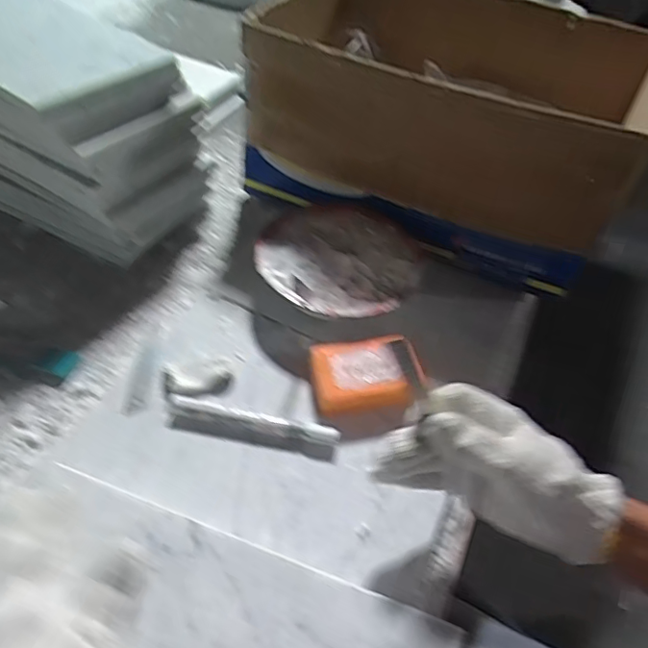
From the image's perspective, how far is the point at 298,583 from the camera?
1.156ft

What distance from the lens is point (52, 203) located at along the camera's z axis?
586 millimetres

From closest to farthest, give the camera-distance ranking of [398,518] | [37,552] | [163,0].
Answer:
1. [37,552]
2. [398,518]
3. [163,0]

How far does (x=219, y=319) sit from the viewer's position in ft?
1.799

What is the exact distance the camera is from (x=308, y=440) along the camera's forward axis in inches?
18.05

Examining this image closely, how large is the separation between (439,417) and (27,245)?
50.9 centimetres

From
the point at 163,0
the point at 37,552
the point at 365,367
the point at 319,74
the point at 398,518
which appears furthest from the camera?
the point at 163,0

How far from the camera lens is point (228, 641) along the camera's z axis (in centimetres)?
32.7

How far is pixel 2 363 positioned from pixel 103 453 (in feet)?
0.475

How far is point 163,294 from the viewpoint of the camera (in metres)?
0.577

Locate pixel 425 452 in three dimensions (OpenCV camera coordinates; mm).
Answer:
(66, 83, 351)

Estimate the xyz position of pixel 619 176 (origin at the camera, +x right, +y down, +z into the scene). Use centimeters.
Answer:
(26.5, -13.2, 48.5)

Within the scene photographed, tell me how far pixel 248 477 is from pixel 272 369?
0.110 m

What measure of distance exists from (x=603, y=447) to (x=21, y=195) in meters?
1.478

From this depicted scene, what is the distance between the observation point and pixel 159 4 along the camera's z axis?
1.166 meters

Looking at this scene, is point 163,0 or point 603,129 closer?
point 603,129

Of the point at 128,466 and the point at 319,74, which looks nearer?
the point at 128,466

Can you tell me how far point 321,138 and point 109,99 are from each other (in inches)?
8.78

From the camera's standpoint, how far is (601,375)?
1414 mm

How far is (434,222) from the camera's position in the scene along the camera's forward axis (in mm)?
590

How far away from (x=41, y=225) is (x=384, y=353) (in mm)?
433

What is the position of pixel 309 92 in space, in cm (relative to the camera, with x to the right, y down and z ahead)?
(-1.6, -24.3, 56.9)

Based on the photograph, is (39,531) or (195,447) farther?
(195,447)
